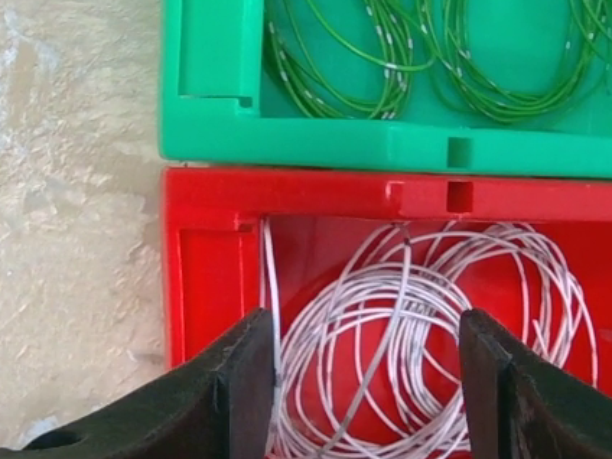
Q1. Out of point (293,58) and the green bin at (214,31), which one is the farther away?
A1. point (293,58)

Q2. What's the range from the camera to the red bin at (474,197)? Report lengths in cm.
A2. 13.7

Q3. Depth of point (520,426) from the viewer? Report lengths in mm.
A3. 84

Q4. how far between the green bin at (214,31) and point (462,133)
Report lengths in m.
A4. 0.065

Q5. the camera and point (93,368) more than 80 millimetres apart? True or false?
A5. True.

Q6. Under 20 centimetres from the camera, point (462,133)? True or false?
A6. True.

